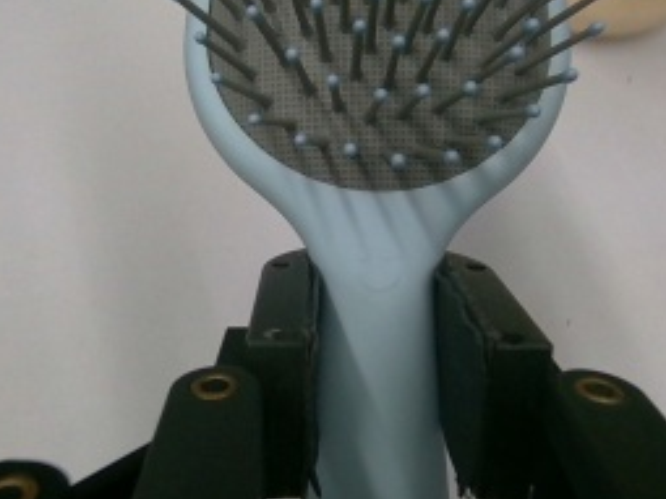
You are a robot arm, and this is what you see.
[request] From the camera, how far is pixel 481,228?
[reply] about 23.2 cm
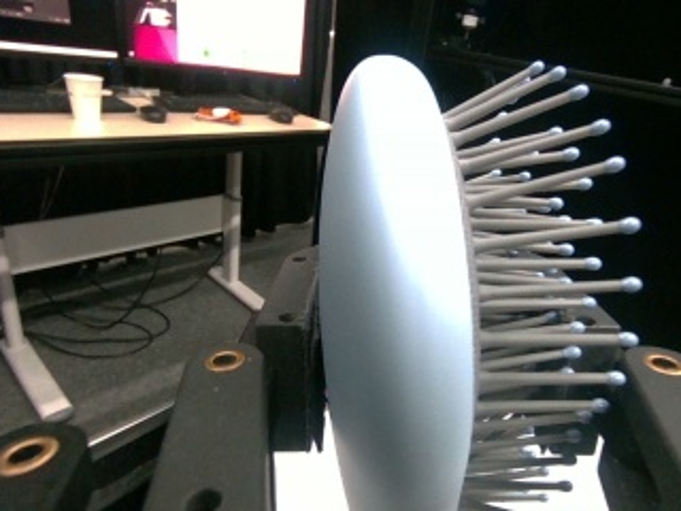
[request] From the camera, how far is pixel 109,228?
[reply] about 153.1 cm
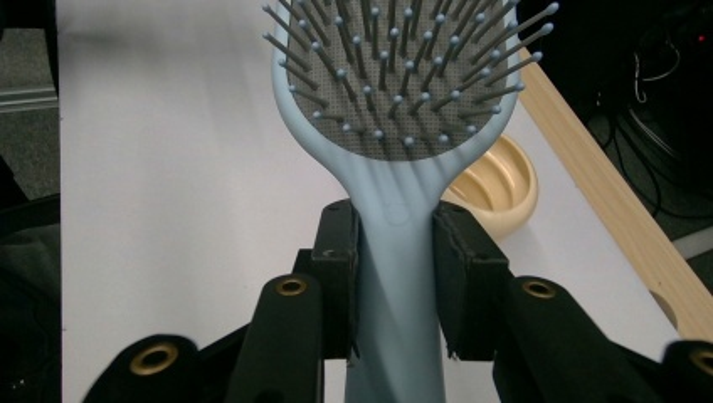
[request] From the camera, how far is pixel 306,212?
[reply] about 34.4 cm
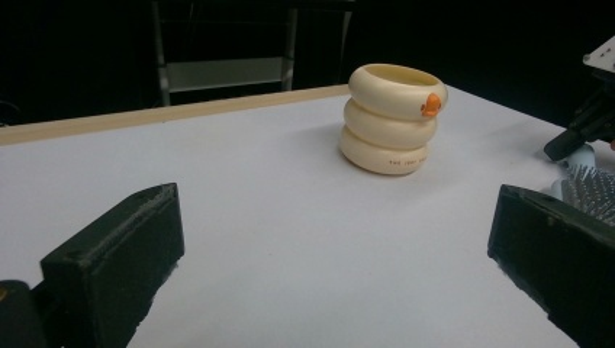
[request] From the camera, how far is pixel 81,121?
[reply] about 38.9 cm
